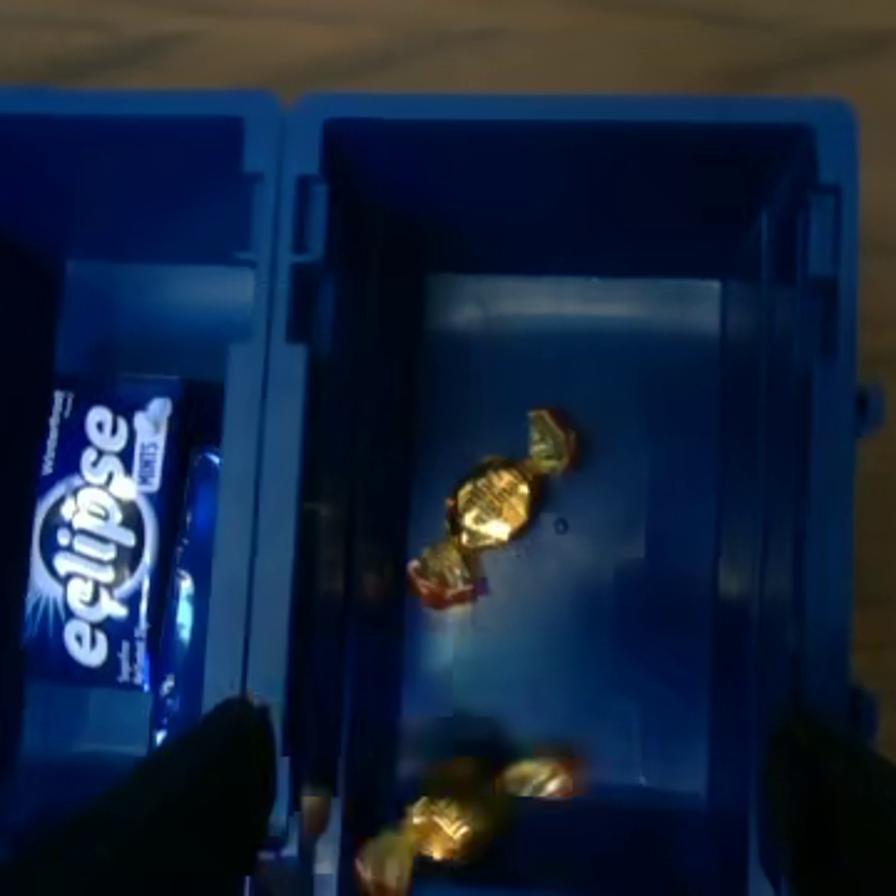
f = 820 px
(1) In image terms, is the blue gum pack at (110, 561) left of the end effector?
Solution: Yes
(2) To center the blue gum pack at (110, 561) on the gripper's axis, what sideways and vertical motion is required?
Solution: Left 3.9 inches, down 1.5 inches
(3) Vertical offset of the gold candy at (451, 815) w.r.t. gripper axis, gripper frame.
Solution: Down 3.5 inches
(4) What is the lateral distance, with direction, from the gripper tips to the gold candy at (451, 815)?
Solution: Left 0.7 inches
